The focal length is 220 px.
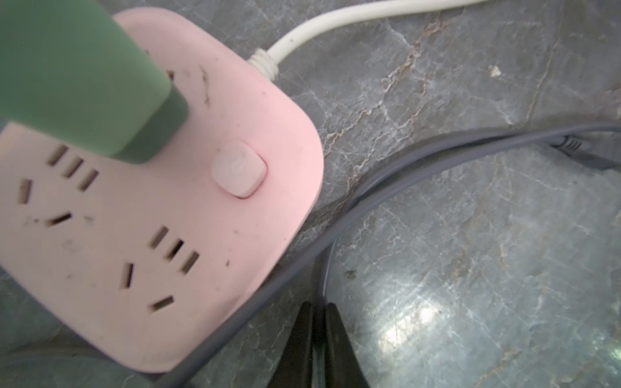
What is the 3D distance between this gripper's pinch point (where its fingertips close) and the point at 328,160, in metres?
0.064

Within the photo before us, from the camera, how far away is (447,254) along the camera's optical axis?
0.096m

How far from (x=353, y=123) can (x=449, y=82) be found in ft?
0.161

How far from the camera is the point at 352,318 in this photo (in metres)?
0.092

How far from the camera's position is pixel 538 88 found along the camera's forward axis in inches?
4.03

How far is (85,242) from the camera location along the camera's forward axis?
0.069m

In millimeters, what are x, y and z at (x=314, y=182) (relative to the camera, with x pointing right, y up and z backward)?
(0, 3, -75)

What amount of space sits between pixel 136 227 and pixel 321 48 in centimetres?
9.9

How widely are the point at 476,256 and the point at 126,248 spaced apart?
135 millimetres

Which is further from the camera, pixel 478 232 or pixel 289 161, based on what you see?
pixel 478 232

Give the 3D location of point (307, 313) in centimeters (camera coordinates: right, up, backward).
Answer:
(-0.3, -4.4, -8.4)

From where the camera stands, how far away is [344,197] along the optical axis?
95mm

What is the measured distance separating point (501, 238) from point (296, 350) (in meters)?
0.098

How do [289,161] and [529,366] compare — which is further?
[529,366]

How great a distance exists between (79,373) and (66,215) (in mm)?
67

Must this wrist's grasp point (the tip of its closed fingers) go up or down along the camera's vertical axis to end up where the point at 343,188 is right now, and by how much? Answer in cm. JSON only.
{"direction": "up", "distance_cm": 5.2}

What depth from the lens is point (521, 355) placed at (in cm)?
9.4

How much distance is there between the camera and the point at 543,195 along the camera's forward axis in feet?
0.326

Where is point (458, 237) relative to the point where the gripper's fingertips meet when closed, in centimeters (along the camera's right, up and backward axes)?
(6.3, 3.1, -0.1)

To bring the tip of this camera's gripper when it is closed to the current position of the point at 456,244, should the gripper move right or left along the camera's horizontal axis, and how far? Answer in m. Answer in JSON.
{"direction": "right", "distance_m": 0.062}

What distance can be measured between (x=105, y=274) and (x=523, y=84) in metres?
0.183

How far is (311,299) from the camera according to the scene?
0.091 metres

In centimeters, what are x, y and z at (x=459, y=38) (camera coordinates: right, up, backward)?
(6.8, 6.8, -10.3)

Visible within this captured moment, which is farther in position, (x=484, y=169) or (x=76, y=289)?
(x=484, y=169)

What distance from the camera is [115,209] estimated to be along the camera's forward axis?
70 mm
